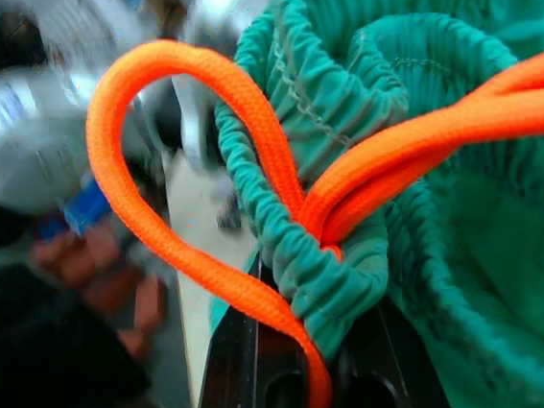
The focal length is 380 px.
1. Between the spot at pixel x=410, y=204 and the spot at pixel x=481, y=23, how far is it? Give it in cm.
4 centimeters
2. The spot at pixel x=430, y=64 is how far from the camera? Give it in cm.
8 centimeters
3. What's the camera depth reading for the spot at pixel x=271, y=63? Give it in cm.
7 centimeters
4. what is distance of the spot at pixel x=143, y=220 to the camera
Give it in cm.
6 centimeters
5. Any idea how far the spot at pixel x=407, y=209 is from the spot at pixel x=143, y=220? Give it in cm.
5 centimeters
